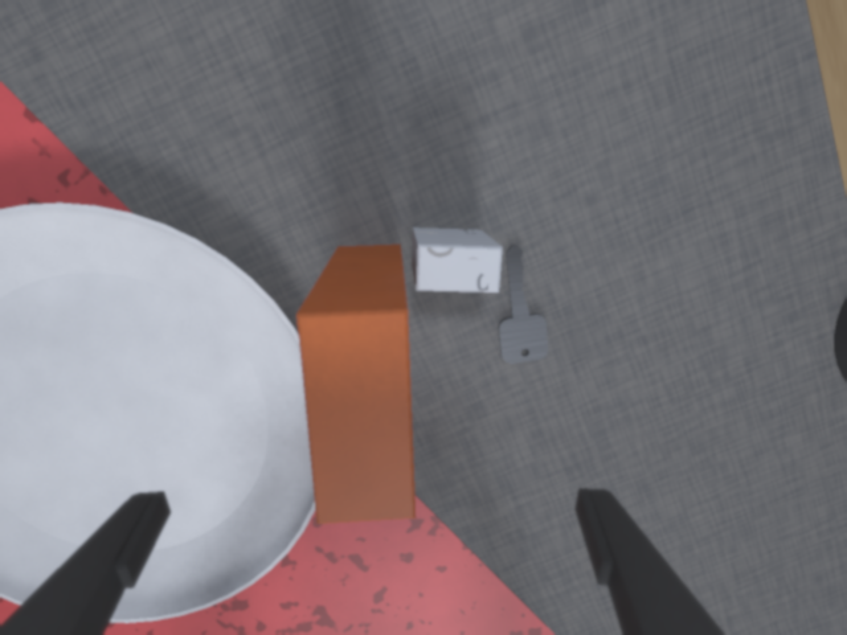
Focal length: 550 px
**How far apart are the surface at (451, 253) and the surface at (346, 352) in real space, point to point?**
0.07 meters

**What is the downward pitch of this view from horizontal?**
74°

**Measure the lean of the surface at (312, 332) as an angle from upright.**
90°

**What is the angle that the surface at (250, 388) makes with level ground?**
0°

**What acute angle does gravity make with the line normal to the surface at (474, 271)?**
0°

